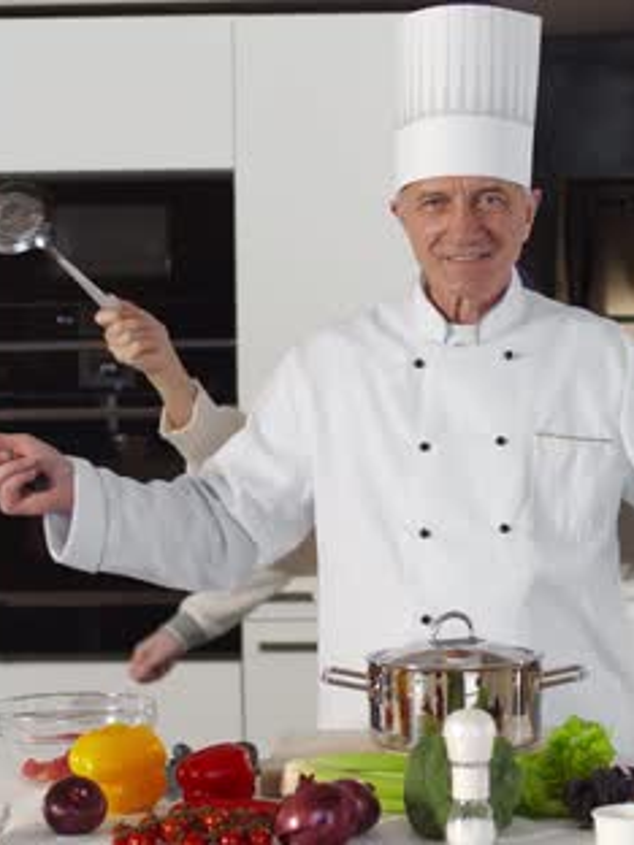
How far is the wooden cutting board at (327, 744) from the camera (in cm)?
227.9
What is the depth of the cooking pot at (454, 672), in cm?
209.0
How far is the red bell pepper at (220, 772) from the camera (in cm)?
215.2
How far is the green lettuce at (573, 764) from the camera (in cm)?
208.4
